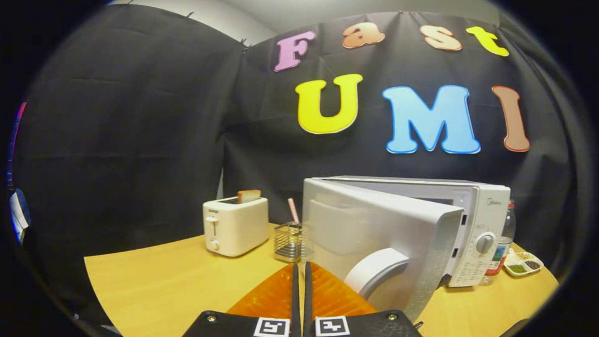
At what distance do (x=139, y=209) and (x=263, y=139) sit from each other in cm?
69.0

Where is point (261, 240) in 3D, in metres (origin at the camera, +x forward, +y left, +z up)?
(0.617, 0.128, -0.270)

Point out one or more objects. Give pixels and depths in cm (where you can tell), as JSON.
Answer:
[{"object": "white microwave", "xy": [478, 226]}, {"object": "small wire basket", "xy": [289, 242]}, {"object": "bottle", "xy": [502, 242]}, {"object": "white toaster", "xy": [235, 225], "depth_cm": 50.9}, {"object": "wooden table", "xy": [168, 288], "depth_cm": 29.5}, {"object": "small divided dish", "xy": [523, 263]}]

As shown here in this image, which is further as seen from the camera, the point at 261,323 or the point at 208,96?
the point at 208,96

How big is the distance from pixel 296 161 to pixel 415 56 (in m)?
0.749

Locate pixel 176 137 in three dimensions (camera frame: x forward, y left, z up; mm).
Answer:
(820, 582, 183)

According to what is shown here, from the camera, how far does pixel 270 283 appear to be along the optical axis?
0.334 feet

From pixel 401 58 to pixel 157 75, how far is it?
109.6 centimetres

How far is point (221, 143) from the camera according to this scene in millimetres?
1037

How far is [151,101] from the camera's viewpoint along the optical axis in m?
0.692

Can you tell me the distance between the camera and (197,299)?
27.7cm

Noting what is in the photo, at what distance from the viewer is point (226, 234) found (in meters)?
0.498

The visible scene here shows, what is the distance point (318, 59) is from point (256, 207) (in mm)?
828

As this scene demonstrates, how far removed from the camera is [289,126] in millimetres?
870

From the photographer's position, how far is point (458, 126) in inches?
19.90

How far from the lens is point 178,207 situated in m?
0.820

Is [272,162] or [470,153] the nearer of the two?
[470,153]

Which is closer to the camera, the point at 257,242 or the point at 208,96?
the point at 257,242
